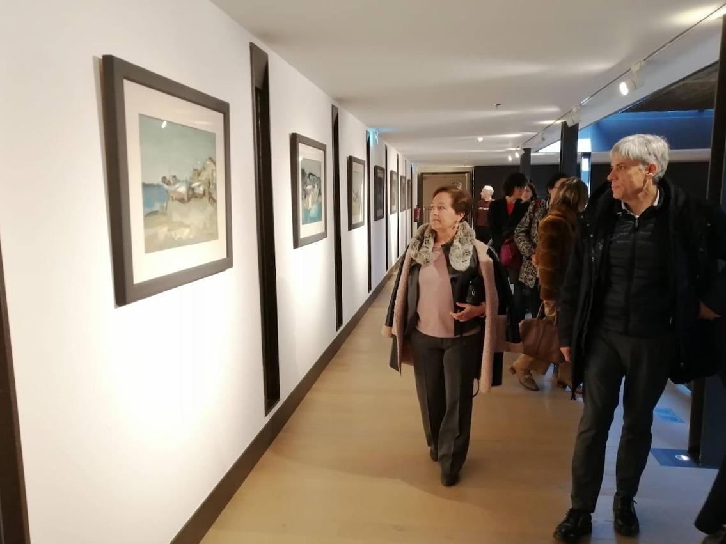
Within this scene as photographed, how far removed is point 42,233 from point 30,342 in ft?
0.93

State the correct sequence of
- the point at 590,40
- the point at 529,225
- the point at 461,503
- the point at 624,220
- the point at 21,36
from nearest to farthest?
1. the point at 21,36
2. the point at 624,220
3. the point at 461,503
4. the point at 590,40
5. the point at 529,225

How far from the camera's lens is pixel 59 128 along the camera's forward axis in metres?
1.53

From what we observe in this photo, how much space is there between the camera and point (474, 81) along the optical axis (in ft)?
14.3

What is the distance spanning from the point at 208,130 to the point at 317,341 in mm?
2510

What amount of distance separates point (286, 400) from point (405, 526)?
1410 millimetres

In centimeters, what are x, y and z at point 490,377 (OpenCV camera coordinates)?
(62, 52, 273)

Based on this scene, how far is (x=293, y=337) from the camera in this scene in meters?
3.89

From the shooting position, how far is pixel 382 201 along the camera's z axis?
8.37m

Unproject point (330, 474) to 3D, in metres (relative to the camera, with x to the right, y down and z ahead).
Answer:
(-0.18, 1.09, 3.01)

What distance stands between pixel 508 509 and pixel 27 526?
203 centimetres

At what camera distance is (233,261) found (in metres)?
2.79

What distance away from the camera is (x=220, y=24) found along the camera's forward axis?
261 centimetres

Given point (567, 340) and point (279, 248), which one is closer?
point (567, 340)

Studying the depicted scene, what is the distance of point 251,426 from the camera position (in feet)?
10.1

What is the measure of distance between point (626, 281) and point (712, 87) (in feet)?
16.6

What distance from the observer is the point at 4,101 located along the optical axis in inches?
52.6

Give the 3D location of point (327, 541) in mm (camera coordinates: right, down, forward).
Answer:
(-156, 1172, 2437)

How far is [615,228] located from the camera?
7.28ft

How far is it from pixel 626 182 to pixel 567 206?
4.26ft

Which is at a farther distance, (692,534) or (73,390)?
(692,534)

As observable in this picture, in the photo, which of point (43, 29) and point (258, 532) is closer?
point (43, 29)

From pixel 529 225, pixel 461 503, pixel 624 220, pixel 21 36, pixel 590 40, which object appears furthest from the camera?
pixel 529 225
